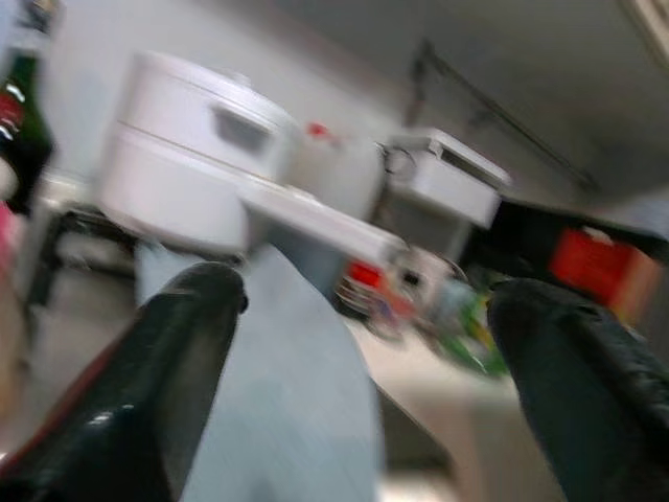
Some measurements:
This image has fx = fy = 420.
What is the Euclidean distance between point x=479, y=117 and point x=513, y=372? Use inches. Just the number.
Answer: 37.0
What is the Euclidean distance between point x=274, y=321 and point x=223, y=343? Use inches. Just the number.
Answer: 8.0
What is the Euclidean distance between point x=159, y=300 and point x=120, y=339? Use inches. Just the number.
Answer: 0.4
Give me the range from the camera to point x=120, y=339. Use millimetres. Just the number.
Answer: 63
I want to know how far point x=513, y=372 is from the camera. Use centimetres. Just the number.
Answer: 9.0
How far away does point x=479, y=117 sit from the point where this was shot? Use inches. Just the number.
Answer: 36.6
